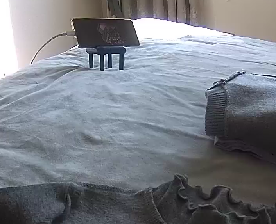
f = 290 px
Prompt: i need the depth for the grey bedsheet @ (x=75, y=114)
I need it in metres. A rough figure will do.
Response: 0.40 metres.

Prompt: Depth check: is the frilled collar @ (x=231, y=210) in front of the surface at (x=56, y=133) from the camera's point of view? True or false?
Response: true

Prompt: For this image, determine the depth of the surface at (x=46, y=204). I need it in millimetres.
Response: Approximately 201 millimetres.

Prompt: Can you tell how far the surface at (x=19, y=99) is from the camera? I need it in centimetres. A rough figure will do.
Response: 43 centimetres from the camera.

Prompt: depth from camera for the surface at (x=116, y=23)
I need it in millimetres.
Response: Its depth is about 689 millimetres.

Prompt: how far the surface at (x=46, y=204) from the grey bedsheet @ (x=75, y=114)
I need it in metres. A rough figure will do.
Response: I'd say 0.21 metres.

